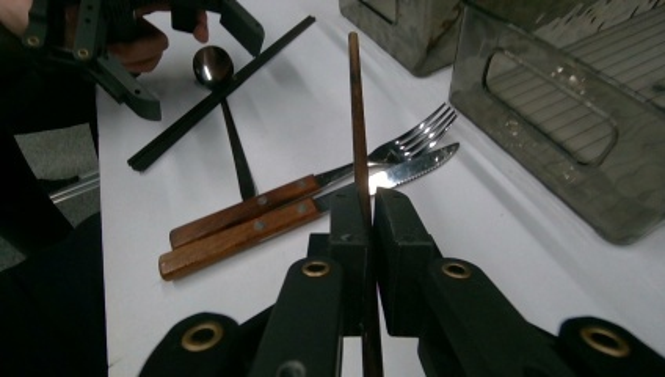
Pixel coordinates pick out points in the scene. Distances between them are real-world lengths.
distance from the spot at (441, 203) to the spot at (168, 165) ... 20 centimetres
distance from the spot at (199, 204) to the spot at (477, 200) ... 18 centimetres
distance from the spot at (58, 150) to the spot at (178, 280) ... 152 centimetres
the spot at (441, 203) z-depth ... 21 centimetres
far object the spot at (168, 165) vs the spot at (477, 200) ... The spot at (168, 165)
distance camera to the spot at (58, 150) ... 134 centimetres
